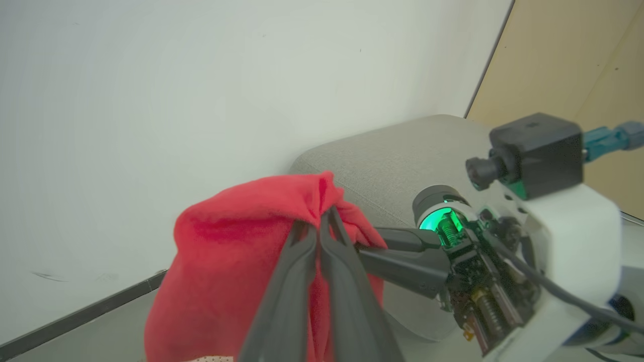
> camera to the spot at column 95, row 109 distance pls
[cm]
around 39.3 centimetres
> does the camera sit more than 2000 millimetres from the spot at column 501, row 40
no
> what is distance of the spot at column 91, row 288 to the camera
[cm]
around 52.3 centimetres
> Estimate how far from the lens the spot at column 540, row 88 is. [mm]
around 1276 millimetres
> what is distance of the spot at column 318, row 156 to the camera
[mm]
around 671 millimetres
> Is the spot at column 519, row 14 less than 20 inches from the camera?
no
